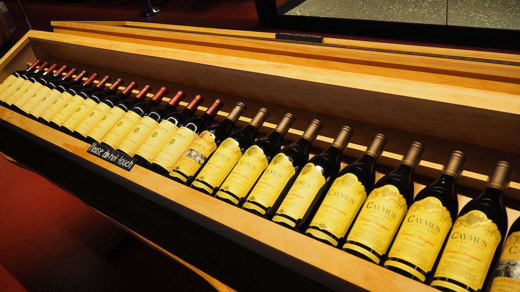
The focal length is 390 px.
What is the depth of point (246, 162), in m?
0.968
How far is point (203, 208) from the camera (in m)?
0.876
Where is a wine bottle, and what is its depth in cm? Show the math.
Position in the image: (427, 225)
Opposite edges: (404, 275), (461, 152)
Apparent size = sqrt((461 - 404)^2 + (275 - 152)^2) = 136 px
Actual size: about 27.0 cm
Depth = focal length * actual size / apparent size = 390 * 27.0 / 136 = 77.4 cm
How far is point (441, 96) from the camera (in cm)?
79.3
